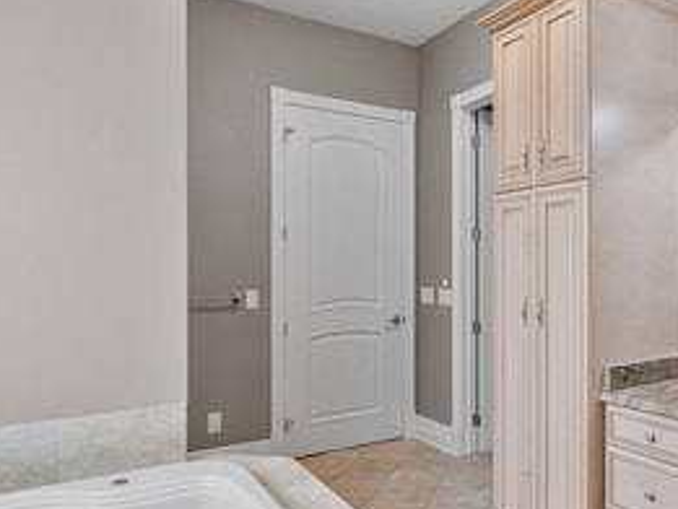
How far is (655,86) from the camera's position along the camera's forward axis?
6.93 feet

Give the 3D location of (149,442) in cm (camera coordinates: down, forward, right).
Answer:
(64, 220, -59)

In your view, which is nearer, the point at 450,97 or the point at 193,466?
the point at 193,466

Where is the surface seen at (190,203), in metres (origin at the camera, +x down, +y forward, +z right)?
(-0.26, 3.63, -0.73)

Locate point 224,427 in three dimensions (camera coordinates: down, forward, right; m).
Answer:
(1.01, 3.68, -0.59)

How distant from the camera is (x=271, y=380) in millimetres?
3747

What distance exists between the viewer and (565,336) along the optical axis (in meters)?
2.09

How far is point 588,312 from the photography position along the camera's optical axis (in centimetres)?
198

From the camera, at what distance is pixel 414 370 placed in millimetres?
4096

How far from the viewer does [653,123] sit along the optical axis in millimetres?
2100

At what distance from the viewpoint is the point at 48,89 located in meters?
2.15

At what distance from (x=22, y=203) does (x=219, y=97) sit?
1.77 metres

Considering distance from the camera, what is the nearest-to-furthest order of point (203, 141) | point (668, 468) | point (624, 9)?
point (668, 468), point (624, 9), point (203, 141)

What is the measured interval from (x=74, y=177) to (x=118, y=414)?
0.77 m

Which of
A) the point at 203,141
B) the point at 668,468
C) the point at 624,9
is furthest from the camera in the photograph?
the point at 203,141

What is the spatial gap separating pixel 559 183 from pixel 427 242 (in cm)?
191

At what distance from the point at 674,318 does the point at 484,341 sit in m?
1.65

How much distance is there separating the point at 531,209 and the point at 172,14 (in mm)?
1434

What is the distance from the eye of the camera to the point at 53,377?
2130 mm

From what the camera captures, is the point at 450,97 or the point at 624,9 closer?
the point at 624,9

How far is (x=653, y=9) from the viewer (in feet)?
6.99

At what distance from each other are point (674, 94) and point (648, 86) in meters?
0.14

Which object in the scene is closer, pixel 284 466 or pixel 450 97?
pixel 284 466
